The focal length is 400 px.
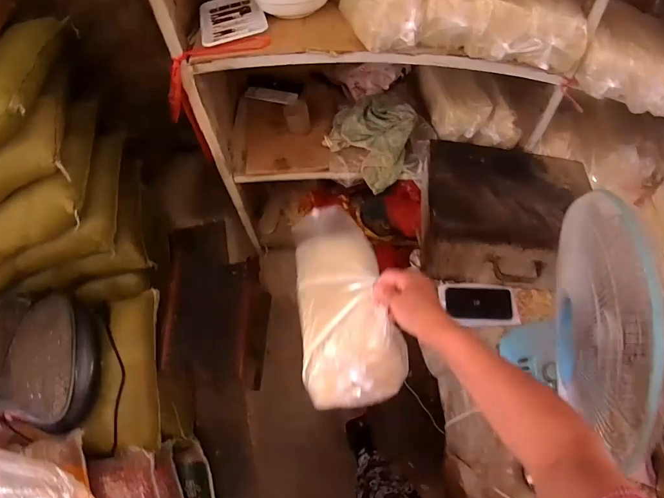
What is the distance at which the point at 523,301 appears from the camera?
869mm

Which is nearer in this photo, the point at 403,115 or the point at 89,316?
the point at 89,316

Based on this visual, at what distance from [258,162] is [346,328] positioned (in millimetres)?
647

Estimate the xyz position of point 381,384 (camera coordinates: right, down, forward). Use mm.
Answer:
(68, 181, 512)

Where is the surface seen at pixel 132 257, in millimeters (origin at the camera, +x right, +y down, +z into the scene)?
(-547, 10, 1002)

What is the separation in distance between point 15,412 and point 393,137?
3.833 ft

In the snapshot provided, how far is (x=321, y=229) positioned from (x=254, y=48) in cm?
35.2

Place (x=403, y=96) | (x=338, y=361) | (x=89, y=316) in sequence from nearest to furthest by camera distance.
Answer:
(x=338, y=361), (x=89, y=316), (x=403, y=96)

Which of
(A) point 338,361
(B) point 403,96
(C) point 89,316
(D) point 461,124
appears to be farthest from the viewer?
(B) point 403,96

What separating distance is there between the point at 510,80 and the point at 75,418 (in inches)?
53.06

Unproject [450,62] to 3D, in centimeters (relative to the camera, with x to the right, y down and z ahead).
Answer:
(22.4, -36.4, 68.0)

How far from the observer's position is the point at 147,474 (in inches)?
29.26

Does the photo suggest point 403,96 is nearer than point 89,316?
No

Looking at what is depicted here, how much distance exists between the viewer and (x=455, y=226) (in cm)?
72.2

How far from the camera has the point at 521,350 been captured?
0.78 metres

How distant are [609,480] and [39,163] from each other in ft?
3.09

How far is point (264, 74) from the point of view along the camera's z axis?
46.51 inches

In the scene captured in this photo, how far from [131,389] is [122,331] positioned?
15.2 cm

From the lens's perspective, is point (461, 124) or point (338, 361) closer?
point (338, 361)

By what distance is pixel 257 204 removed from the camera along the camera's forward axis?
142.4cm

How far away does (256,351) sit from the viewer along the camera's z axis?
3.973ft

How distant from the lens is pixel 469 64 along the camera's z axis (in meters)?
0.67

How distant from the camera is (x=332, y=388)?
509 millimetres
